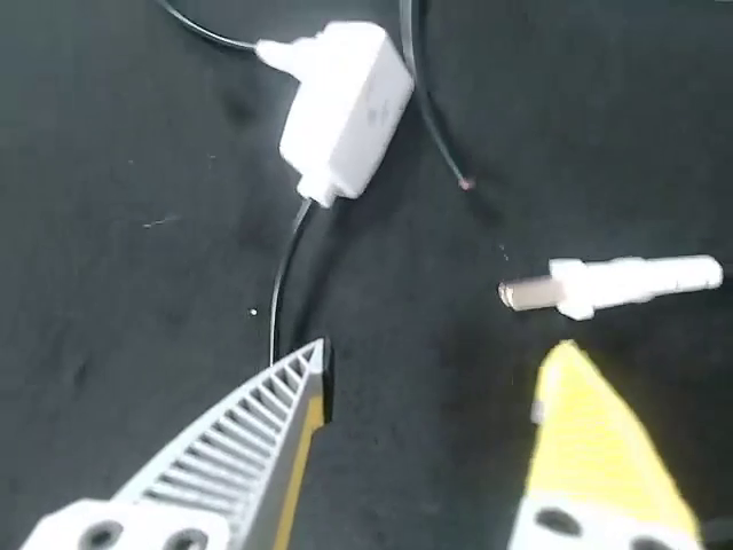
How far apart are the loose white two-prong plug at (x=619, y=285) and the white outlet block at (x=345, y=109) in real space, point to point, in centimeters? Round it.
9
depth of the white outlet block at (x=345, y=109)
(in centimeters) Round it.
16
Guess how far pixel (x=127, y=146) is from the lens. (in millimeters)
225
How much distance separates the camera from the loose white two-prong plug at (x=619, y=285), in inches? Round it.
5
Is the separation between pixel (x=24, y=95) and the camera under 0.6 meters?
Yes.
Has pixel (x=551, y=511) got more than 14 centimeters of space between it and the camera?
No.
